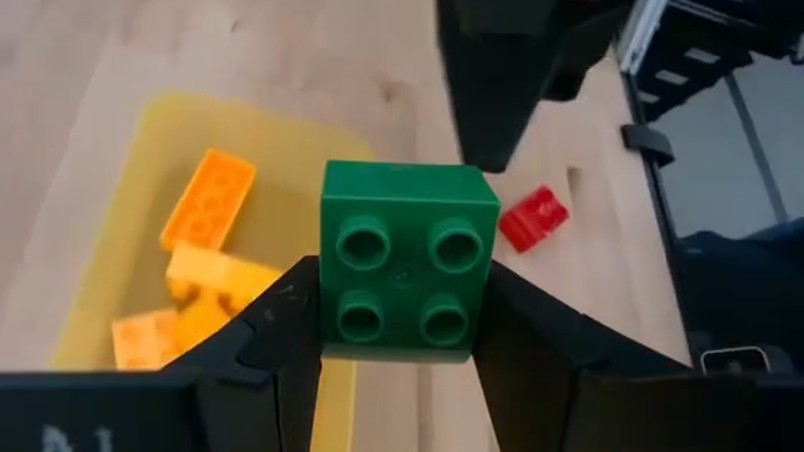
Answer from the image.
Shifting the red block at column 537, row 214 which way, left or right in the camera view, would widen the horizontal gap between it and the green block at column 409, row 213? Right.
Would sliding the red block at column 537, row 214 a little leftward in the image bring it nearer to the green block at column 409, row 213? Yes.
If a robot cleared objects in order of distance from the camera, farthest first, would the green block at column 409, row 213 be cleared before the red block at column 537, row 214? No.
